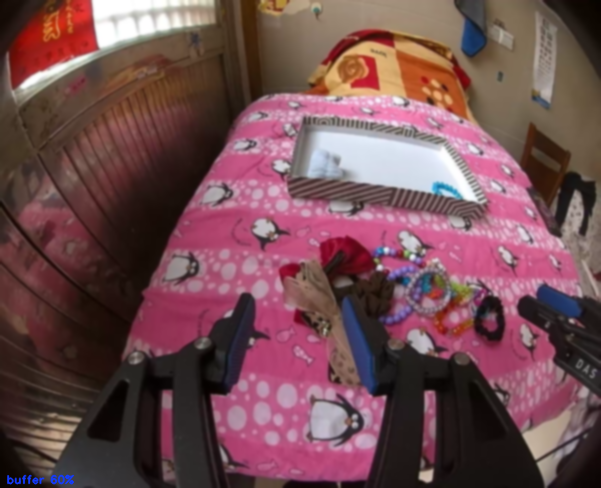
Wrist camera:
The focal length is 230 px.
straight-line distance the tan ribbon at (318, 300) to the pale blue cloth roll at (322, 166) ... 187 millimetres
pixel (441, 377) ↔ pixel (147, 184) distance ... 479 millimetres
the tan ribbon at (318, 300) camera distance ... 193 millimetres
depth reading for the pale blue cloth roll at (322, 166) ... 299 millimetres
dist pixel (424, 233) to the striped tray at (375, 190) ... 92 millimetres
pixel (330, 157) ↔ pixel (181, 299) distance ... 278 millimetres
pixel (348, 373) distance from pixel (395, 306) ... 96 millimetres
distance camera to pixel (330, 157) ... 324 millimetres
